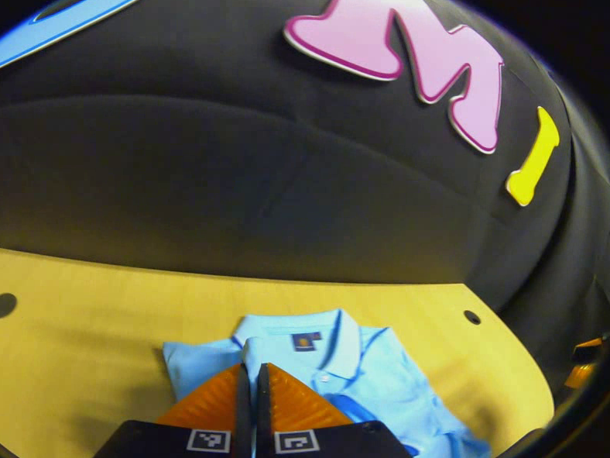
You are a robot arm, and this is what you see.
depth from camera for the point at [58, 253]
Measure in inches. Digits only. 7.9
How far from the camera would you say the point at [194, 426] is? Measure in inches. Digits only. 2.1
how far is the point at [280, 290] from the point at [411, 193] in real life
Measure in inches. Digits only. 9.1
